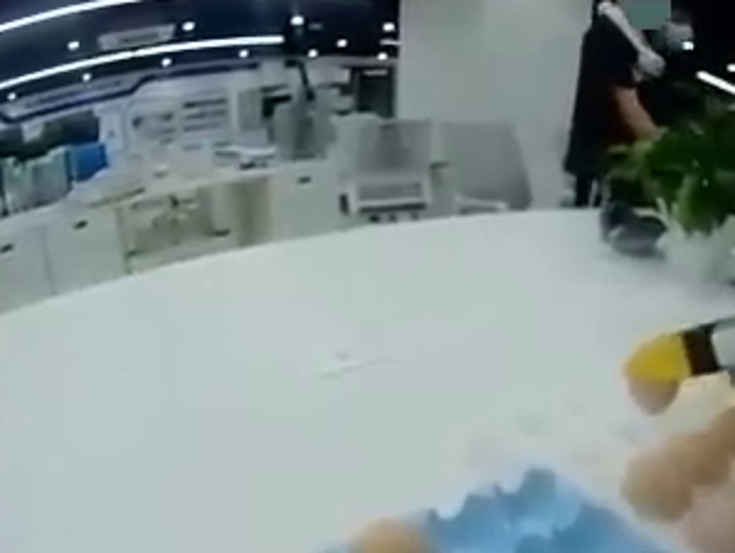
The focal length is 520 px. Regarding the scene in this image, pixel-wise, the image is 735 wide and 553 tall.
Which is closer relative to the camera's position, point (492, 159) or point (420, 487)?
point (420, 487)

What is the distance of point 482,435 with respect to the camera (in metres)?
0.397

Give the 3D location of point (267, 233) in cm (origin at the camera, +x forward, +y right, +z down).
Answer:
(280.4, -53.8, -24.5)

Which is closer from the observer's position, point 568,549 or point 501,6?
point 568,549

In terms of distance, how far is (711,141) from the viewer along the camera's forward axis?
74.1 cm

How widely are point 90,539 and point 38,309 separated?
2.274 ft

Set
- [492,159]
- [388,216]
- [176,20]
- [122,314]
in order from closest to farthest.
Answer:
1. [122,314]
2. [492,159]
3. [388,216]
4. [176,20]

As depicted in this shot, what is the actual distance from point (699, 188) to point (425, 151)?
8.228ft

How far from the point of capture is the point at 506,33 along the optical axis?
3.093 meters

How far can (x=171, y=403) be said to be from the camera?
48.0 cm

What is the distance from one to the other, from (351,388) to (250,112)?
5949 mm

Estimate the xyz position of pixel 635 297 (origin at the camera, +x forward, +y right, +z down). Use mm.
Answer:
(716, 397, 18)

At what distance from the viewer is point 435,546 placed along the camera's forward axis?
0.802 feet

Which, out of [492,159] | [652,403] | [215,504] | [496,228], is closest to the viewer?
[652,403]

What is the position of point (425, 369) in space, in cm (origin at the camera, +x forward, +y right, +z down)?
(51.6, 5.8, 9.2)

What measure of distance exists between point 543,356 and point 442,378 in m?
0.123

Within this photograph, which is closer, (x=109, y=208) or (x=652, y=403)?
(x=652, y=403)

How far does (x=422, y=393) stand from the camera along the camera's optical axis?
18.46 inches

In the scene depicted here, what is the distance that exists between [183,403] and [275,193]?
2360 millimetres

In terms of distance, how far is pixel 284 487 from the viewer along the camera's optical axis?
0.351 metres

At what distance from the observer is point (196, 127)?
5755 mm

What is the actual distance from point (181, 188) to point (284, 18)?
384.1 centimetres

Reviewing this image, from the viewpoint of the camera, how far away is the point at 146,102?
5524 mm
